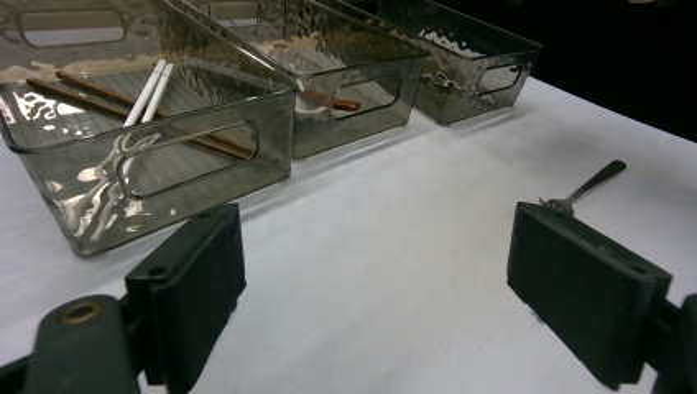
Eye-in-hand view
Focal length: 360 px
Q1. Depth to point <456, 350>, please. Round it.
A1. About 20 cm.

Q2. How far back from the lens is point <663, 169>? Round it.
A2. About 40 cm.

Q3. How far back from point <449, 191> is point <669, 119> along the optical axis? Round it.
A3. About 24 cm.

Q4. distance camera point <650, 235>
Round it.
A4. About 30 cm.

